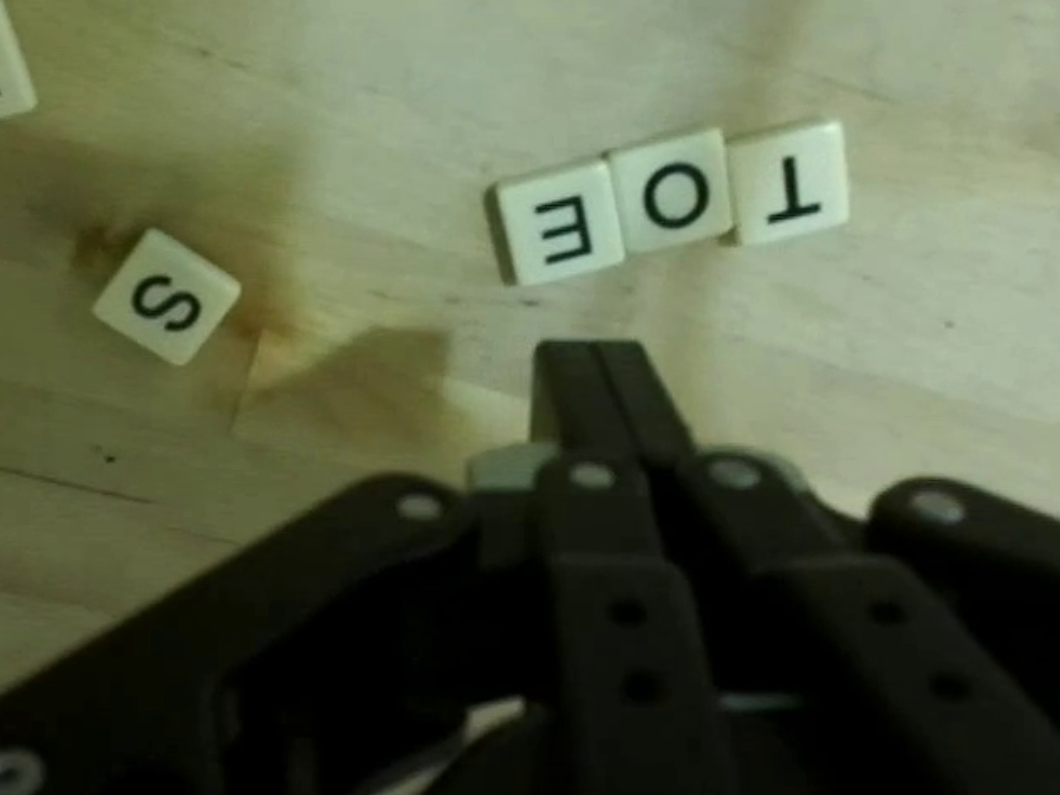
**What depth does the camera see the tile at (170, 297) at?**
Around 20.8 centimetres.

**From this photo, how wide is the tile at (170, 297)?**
Around 1.9 centimetres.

